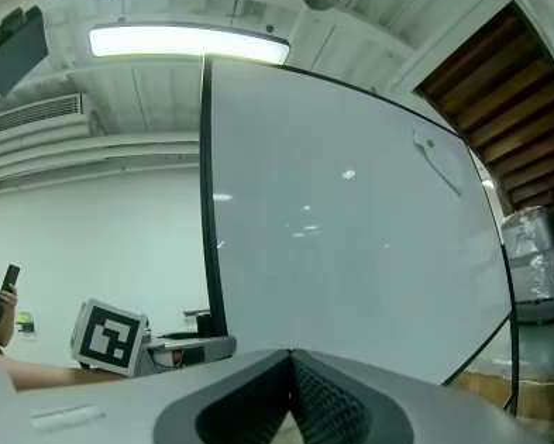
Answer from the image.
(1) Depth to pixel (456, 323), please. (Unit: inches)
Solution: 18 inches from the camera.
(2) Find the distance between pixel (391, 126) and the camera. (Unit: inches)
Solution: Its depth is about 24 inches.
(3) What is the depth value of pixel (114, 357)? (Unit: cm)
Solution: Looks like 16 centimetres.
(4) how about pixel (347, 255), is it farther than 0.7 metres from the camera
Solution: no
